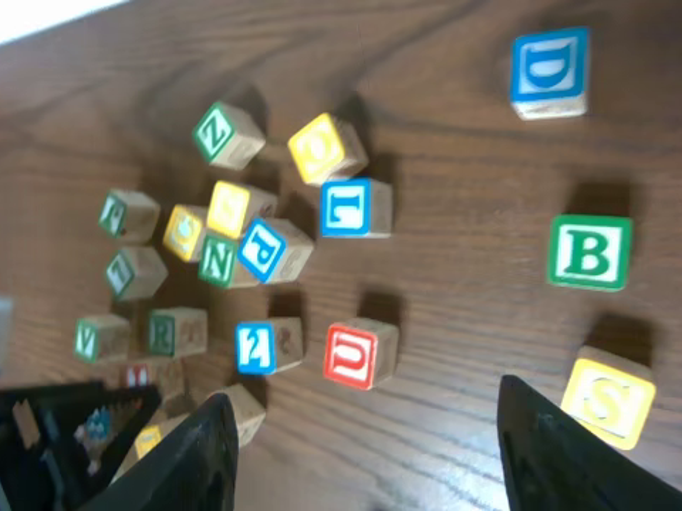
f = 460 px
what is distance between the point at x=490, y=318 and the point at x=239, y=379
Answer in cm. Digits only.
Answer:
18.5
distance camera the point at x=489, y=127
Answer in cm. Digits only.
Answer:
24.0
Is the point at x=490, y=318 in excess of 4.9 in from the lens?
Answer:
Yes.
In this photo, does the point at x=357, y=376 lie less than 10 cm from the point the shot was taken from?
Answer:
No.
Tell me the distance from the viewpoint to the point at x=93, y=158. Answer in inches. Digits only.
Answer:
16.5
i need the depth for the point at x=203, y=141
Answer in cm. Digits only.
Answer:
30.5
